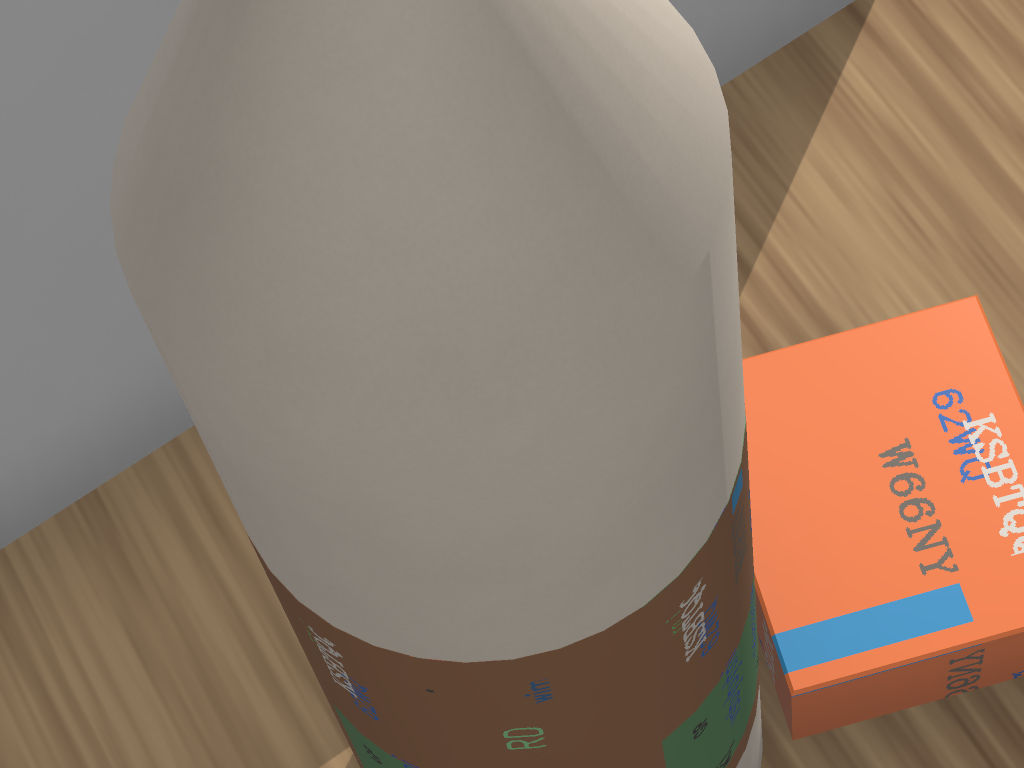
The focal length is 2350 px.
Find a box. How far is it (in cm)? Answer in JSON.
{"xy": [886, 516], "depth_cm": 51.9}
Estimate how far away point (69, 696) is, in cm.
55.1
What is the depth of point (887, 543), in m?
0.516
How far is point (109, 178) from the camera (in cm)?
49.5
